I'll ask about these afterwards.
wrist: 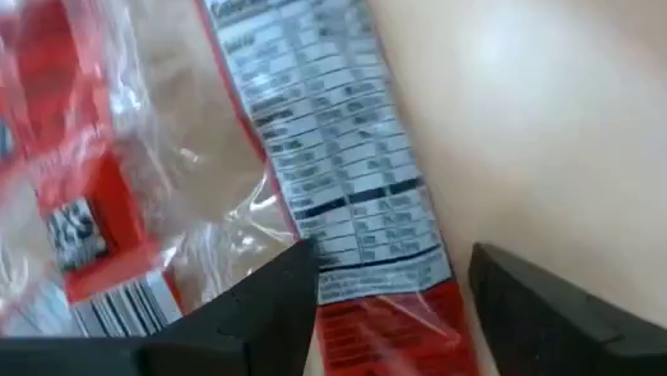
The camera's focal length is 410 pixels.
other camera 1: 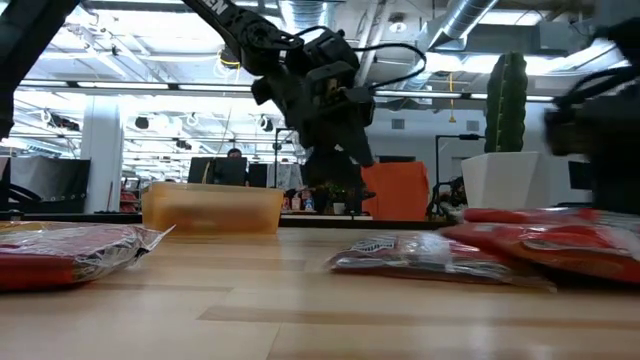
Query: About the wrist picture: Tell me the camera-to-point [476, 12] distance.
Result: 10.9 centimetres
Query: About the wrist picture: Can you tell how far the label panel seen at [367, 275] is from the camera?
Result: 10.3 centimetres
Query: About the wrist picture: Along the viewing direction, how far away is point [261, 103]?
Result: 11.0 centimetres
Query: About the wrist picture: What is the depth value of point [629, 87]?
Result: 9.6 centimetres
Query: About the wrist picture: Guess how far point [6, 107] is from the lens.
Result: 13.6 centimetres
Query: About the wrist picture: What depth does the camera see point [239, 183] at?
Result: 11.7 centimetres
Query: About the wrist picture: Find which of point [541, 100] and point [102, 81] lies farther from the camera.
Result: point [102, 81]
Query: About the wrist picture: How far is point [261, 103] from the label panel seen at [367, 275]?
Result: 5.2 centimetres
